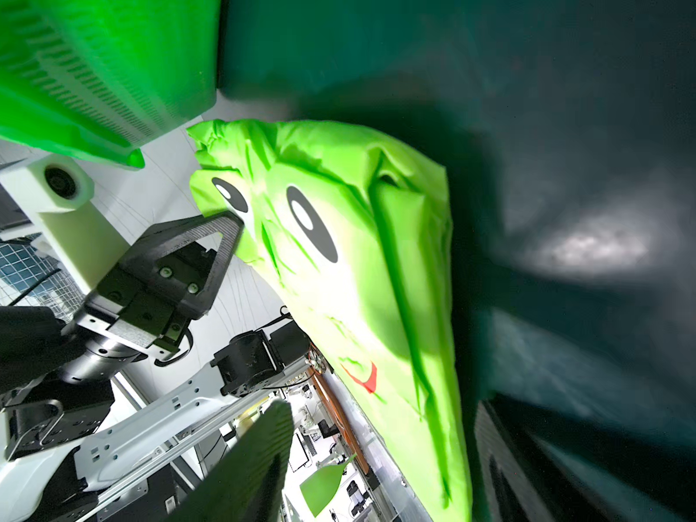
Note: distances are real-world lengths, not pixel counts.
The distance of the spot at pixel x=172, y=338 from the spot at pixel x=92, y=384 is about 108 mm.
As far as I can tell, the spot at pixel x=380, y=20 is 64 mm from the camera.
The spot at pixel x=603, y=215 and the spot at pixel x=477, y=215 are 24 mm apart.
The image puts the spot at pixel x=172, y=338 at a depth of 252 mm.
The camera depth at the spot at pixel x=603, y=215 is 41 mm.
